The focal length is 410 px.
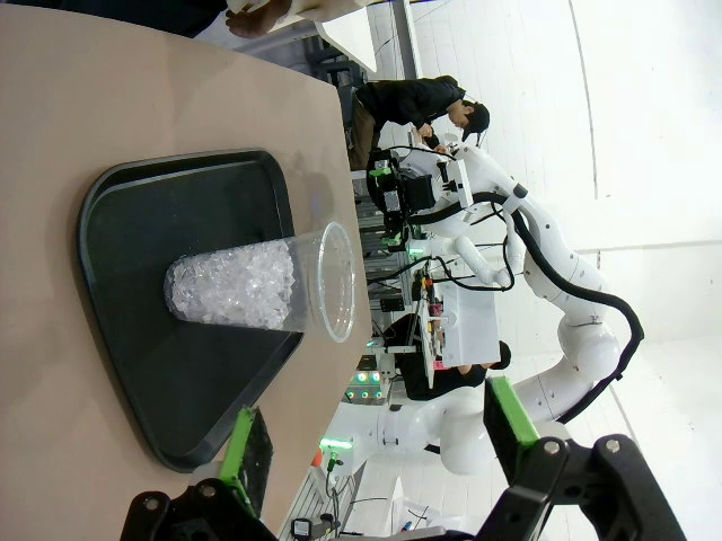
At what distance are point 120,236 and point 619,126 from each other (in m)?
4.273

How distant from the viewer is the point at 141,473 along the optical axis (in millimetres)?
275

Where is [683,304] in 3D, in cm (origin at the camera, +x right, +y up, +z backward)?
(351.8, -13.4, -364.0)

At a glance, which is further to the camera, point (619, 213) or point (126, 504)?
point (619, 213)

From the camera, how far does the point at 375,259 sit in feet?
8.785

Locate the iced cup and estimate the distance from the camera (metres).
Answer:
[254, 285], 0.292 metres

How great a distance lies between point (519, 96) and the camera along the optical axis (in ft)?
11.212

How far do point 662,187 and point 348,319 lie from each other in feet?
14.318

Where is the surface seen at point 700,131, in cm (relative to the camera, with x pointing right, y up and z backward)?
(339.5, 167.0, -295.9)

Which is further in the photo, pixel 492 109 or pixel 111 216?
pixel 492 109

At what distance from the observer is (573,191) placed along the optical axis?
11.866 ft

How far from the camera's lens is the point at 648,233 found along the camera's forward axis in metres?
3.525

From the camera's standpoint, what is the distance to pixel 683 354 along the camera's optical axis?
3.590 metres

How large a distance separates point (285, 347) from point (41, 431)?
35.8 centimetres

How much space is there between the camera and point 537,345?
14.026 ft

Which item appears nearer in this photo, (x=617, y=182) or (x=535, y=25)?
(x=535, y=25)

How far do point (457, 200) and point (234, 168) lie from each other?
0.424m

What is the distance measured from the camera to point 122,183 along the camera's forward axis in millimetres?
272
